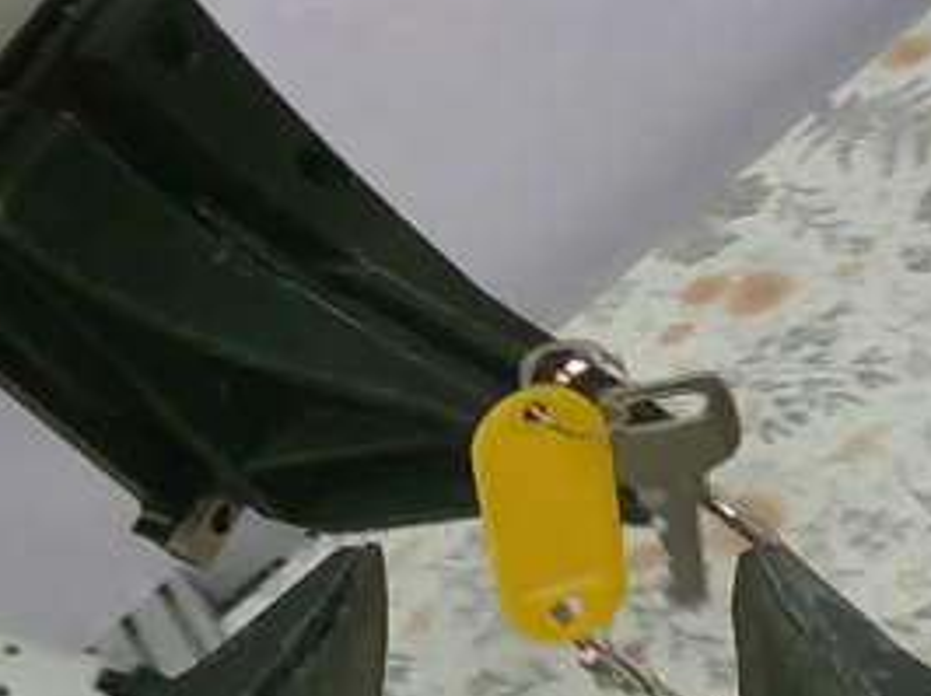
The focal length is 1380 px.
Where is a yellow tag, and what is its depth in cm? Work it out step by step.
Location: (544, 473)
Opposite edges: (532, 390), (571, 638)
Size in the image = √((571 - 532)² + (638 - 390)²) = 251 px
Physical size ≈ 3.8 cm
Distance from the camera = focal length · physical size / size in the image = 1380 · 3.8 / 251 = 20.9 cm
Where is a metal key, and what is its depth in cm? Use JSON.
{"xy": [652, 449], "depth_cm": 22.1}
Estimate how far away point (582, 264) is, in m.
0.952
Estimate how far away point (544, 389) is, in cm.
20.9
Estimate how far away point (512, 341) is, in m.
0.241
